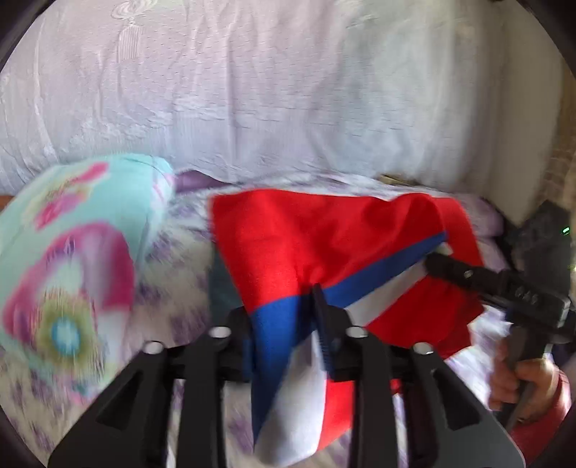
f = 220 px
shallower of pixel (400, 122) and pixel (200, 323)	pixel (200, 323)
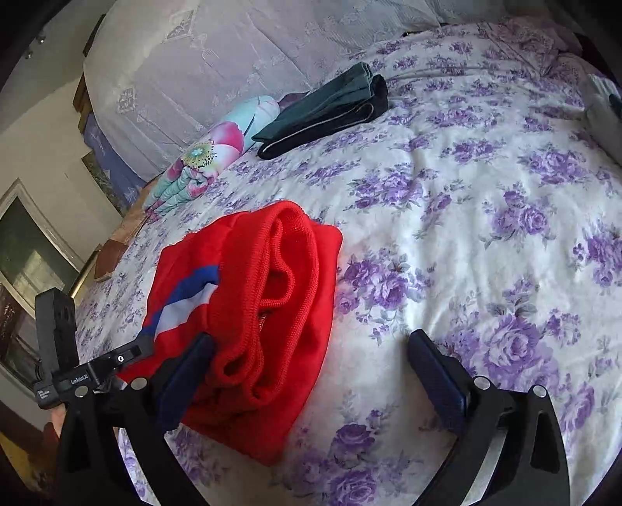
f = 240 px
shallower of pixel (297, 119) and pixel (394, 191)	pixel (394, 191)
